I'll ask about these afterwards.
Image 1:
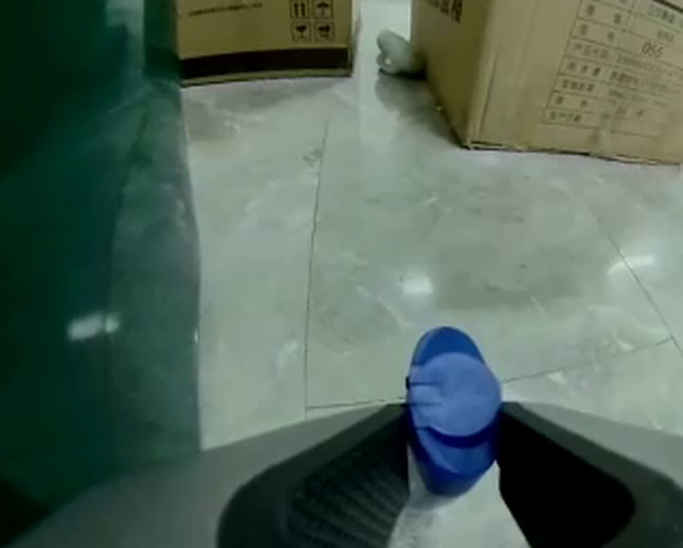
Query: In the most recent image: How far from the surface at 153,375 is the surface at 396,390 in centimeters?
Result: 17.8 centimeters.
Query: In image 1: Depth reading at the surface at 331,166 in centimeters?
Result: 46.3 centimeters.
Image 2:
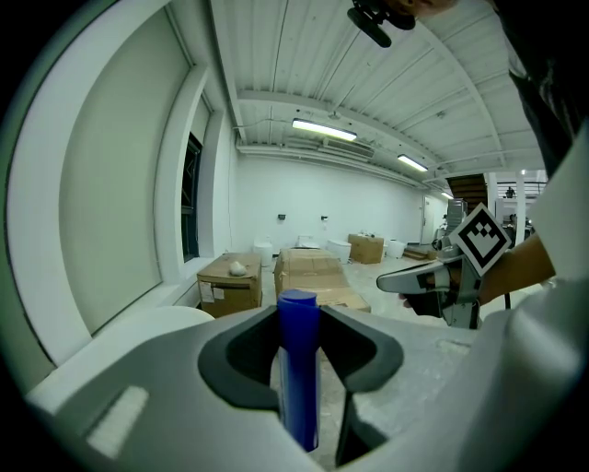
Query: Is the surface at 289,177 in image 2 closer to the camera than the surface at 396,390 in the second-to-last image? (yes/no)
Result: No.
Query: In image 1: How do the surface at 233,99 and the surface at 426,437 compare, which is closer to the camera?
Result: The surface at 426,437.
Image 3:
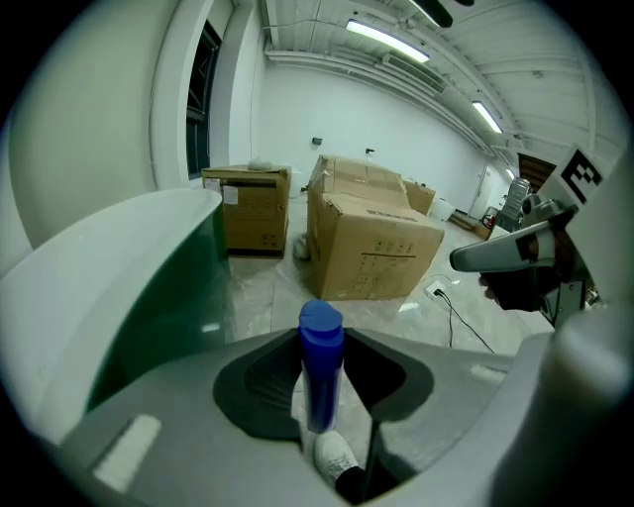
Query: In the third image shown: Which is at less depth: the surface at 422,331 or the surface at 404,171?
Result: The surface at 422,331.
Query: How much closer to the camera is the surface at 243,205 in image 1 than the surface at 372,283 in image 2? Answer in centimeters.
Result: 160.0 centimeters.
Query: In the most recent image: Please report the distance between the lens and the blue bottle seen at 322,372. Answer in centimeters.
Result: 8.4 centimeters.
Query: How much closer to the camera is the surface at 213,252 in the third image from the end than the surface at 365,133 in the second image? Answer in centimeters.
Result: 177.3 centimeters.
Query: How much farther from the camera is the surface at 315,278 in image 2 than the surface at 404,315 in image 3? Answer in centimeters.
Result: 36.7 centimeters.
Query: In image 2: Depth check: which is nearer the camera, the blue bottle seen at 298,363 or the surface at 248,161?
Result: The blue bottle seen at 298,363.
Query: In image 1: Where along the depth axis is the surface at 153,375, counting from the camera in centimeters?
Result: 21.4 centimeters.
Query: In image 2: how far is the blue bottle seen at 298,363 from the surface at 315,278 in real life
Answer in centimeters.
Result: 100.3 centimeters.
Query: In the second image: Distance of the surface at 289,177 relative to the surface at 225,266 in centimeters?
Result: 257.4 centimeters.
